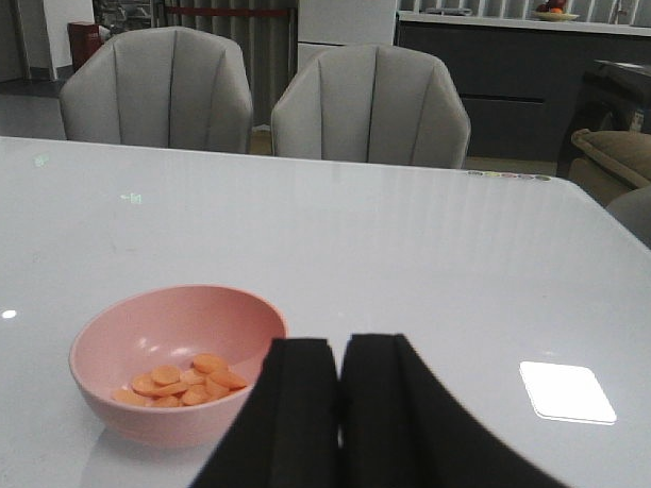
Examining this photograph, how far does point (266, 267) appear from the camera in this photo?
556 millimetres

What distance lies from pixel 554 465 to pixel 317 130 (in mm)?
1063

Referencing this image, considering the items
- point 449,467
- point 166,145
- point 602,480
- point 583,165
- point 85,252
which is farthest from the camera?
point 583,165

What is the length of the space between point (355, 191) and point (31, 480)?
55.8 cm

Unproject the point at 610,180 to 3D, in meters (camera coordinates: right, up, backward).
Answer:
(0.769, 0.173, -1.421)

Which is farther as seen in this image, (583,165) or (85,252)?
(583,165)

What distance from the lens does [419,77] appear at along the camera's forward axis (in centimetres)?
127.7

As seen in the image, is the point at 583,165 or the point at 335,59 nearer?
the point at 335,59

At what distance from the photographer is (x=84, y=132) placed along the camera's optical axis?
130.7cm

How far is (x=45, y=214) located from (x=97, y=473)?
432mm

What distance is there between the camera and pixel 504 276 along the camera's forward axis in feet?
1.857

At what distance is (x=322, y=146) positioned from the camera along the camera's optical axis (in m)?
1.322

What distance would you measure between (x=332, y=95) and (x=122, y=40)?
55.1 cm

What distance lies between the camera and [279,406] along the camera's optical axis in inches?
3.55

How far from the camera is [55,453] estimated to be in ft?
1.075

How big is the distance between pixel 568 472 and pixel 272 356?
0.310m

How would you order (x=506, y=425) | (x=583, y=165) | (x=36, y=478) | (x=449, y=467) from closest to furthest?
(x=449, y=467) < (x=36, y=478) < (x=506, y=425) < (x=583, y=165)

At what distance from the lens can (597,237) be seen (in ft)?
2.229

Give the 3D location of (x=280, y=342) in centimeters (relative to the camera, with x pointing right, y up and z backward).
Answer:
(-1.0, -2.1, -11.1)

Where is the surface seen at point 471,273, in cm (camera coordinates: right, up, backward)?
(15.9, -3.2, -56.9)

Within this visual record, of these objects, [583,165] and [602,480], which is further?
[583,165]

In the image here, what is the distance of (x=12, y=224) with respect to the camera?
619 mm

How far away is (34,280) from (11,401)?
0.174 m
